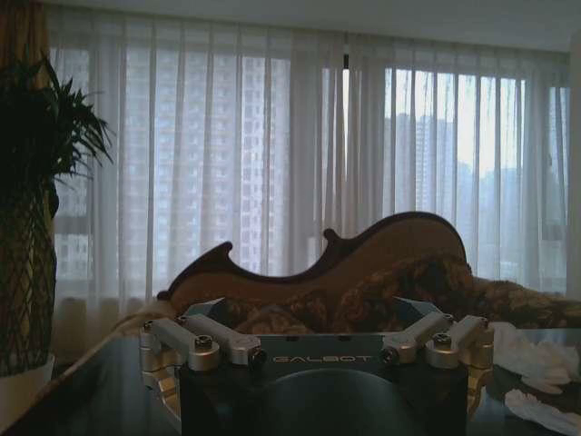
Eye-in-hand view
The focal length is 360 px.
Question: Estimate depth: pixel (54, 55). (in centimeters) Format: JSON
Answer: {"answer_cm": 227.6}

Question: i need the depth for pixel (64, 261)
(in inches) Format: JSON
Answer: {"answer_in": 91.4}

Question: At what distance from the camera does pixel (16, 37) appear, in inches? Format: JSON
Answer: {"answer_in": 83.2}

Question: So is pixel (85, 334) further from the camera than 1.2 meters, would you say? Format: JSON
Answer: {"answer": true}

